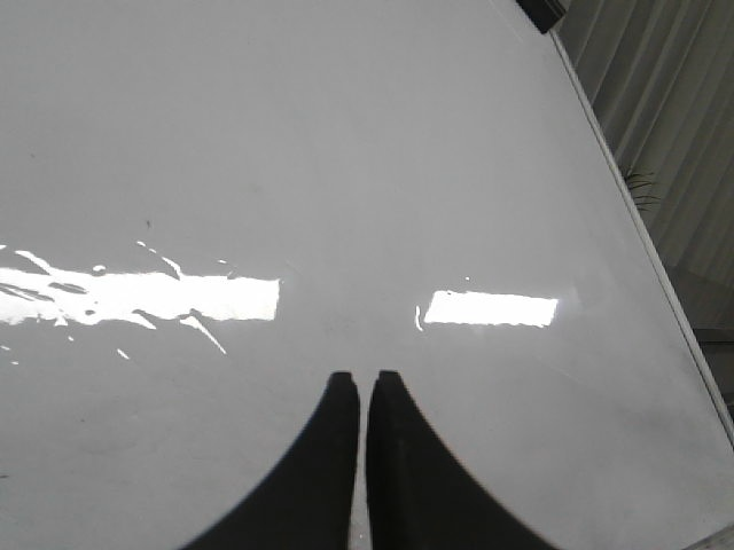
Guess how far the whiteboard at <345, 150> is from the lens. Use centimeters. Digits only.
38.4
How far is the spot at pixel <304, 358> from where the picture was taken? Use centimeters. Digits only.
30.1
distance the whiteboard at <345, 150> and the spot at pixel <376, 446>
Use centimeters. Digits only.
30.8
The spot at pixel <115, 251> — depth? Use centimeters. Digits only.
26.4
